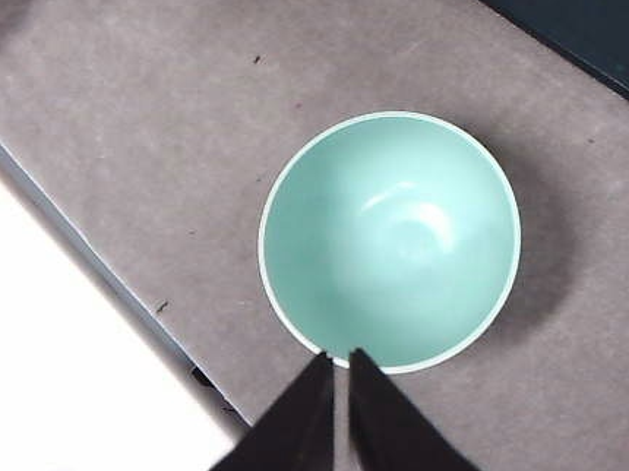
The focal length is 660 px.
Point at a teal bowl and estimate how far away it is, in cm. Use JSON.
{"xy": [391, 242], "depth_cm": 34.5}
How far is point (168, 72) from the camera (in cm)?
41.7
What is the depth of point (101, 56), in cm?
43.5
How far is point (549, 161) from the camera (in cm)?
33.9
